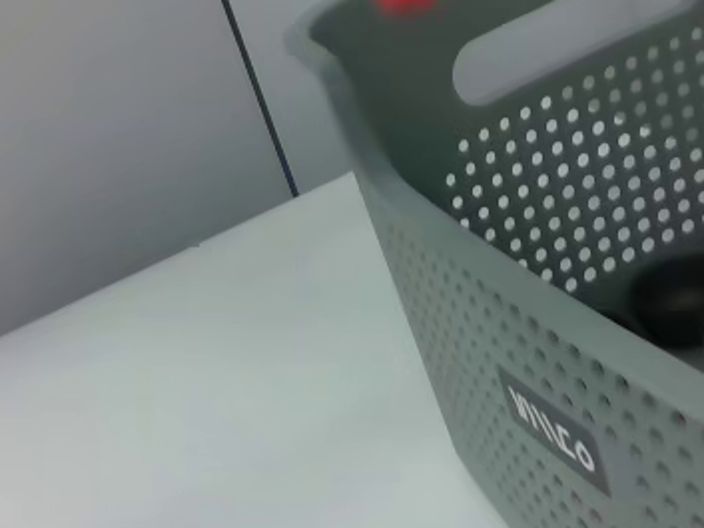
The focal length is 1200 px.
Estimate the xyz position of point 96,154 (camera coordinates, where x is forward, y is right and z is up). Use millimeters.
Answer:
(881, -185, 79)

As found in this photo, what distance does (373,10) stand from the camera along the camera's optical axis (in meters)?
0.460

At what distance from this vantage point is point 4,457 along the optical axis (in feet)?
2.089

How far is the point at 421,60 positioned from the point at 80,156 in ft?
1.508

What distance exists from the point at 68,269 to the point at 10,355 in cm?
16.4

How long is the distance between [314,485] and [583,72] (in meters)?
0.210

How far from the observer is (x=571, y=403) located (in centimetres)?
32.0

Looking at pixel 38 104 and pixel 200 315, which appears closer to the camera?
pixel 200 315

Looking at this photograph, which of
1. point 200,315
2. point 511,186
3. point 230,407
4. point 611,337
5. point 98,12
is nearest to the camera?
point 611,337

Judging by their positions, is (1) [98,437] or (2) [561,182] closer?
(2) [561,182]

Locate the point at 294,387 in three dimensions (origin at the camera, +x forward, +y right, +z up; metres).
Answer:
(0.604, -0.029, -0.062)

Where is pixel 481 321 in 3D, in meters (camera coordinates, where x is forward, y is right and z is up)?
(0.360, 0.039, -0.017)

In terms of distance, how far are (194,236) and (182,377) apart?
11.46 inches

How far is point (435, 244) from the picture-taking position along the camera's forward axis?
346 millimetres

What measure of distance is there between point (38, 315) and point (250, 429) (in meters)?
0.363

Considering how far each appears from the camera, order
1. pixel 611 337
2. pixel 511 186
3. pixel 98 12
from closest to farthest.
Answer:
1. pixel 611 337
2. pixel 511 186
3. pixel 98 12

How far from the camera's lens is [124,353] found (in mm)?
696

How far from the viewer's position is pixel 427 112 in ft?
1.581

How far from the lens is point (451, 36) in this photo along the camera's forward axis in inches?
18.83

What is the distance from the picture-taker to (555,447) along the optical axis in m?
0.345

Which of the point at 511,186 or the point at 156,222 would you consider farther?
the point at 156,222

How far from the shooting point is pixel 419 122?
481mm

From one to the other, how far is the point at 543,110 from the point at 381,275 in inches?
7.75
